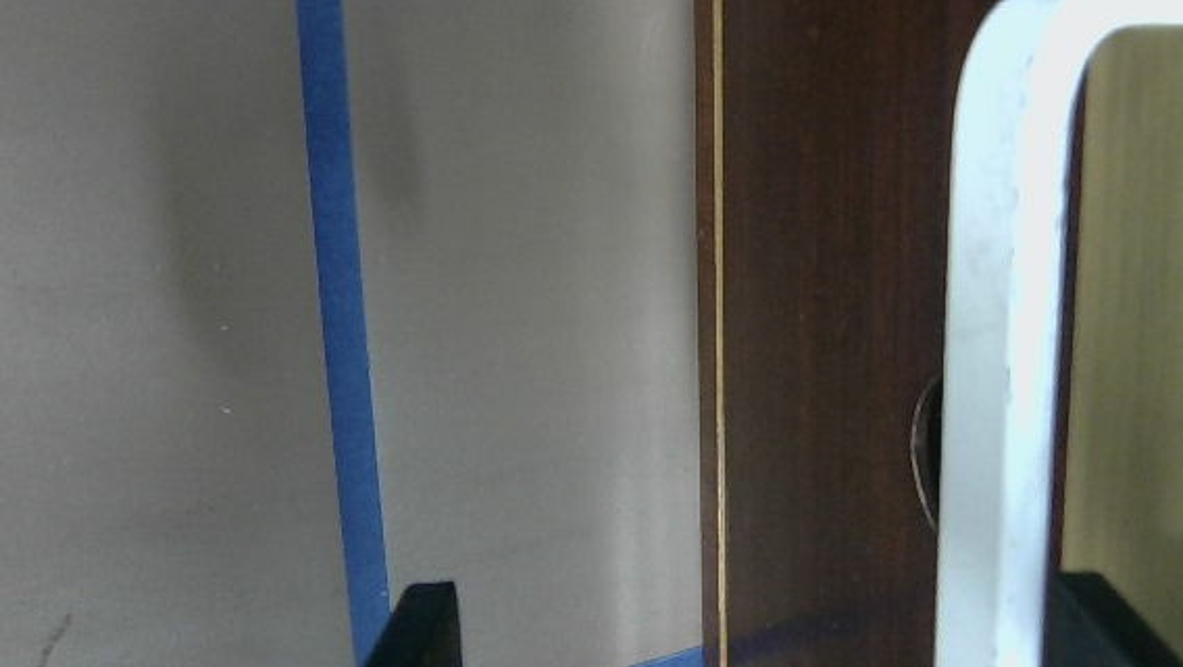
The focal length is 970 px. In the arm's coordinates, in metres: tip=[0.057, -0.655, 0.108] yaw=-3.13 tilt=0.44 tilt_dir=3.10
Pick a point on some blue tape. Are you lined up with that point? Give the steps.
Blue tape: at (363, 559)
Where the gripper would land: (543, 416)
Offset right in the image ≈ -0.048 m
Offset up in the image ≈ -0.031 m
Image right, in the arm's axes = (cos(yaw), sin(yaw)) = (cos(-3.13), sin(-3.13)) = (-1.000, -0.012)
Image up, in the arm's axes = (-sin(yaw), cos(yaw)) = (0.012, -1.000)
Move = offset right * image right + offset up * image up = -0.048 * (-1.000, -0.012) + (-0.031) * (0.012, -1.000) = (0.048, 0.032) m
Goal = tip + move = (0.057, -0.655) + (0.048, 0.032) = (0.105, -0.623) m
Distance to move = sqrt(0.048^2 + 0.032^2) = 0.058 m
Lined up (within 0.02 m)? 0.058 >= 0.02, so no
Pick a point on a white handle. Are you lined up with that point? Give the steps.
White handle: at (1034, 44)
Where the gripper would land: (543, 416)
Offset right in the image ≈ 0.012 m
Offset up in the image ≈ 0.086 m
Image right, in the arm's axes = (cos(yaw), sin(yaw)) = (cos(-3.13), sin(-3.13)) = (-1.000, -0.012)
Image up, in the arm's axes = (-sin(yaw), cos(yaw)) = (0.012, -1.000)
Move = offset right * image right + offset up * image up = 0.012 * (-1.000, -0.012) + 0.086 * (0.012, -1.000) = (-0.011, -0.086) m
Goal = tip + move = (0.057, -0.655) + (-0.011, -0.086) = (0.046, -0.741) m
Distance to move = sqrt((-0.011)^2 + (-0.086)^2) = 0.087 m
Lined up (within 0.02 m)? 0.087 >= 0.02, so no
